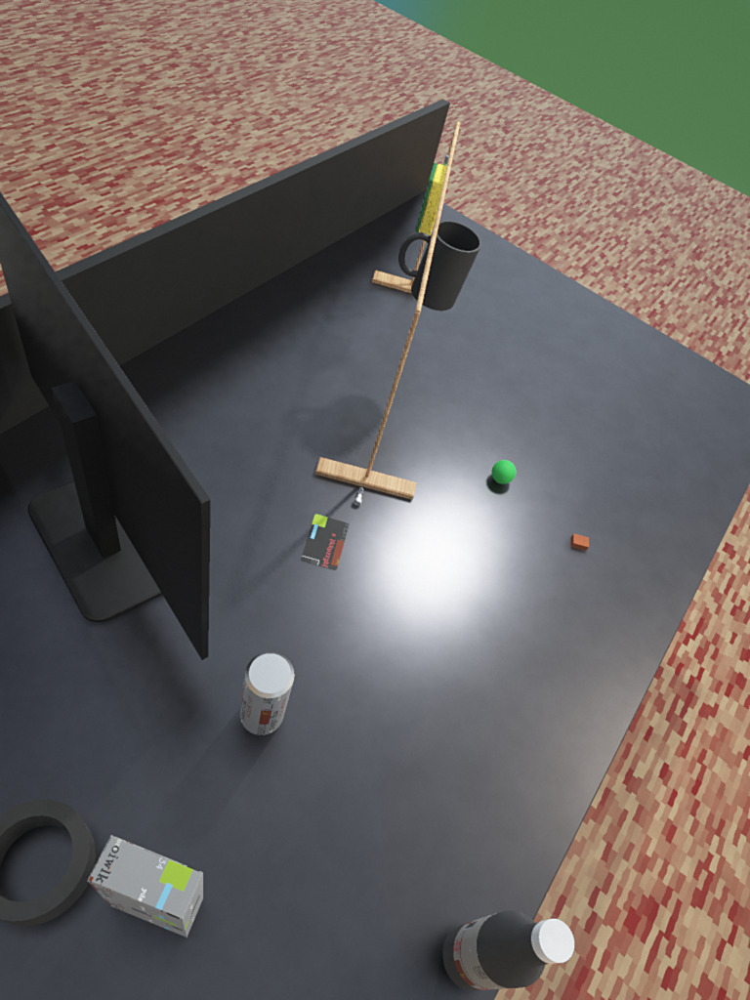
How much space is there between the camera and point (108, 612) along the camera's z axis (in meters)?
0.872

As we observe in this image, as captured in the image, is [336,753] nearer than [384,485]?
Yes

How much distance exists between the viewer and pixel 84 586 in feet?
2.907

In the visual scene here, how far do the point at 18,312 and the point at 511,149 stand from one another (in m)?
3.805

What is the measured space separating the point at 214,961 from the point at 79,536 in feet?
1.753

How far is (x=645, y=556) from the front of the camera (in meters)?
1.119

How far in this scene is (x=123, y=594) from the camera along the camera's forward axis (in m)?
0.890

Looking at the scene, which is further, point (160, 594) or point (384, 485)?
point (384, 485)

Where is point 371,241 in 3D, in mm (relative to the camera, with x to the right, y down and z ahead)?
(-7, -563, 1490)

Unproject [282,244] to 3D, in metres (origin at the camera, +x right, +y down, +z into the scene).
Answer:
(-0.177, -0.488, 1.308)

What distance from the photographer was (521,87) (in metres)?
4.542

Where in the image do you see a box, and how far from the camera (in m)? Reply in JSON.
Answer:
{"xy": [148, 885], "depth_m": 0.563}

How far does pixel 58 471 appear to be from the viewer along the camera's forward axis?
99.2cm

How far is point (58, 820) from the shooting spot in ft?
2.287

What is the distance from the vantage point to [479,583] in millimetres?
1023

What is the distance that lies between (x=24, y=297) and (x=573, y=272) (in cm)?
302.3

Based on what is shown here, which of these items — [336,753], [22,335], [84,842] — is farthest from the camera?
[22,335]

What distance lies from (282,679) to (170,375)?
0.620 meters

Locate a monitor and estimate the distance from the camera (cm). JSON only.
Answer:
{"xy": [106, 462], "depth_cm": 77.5}
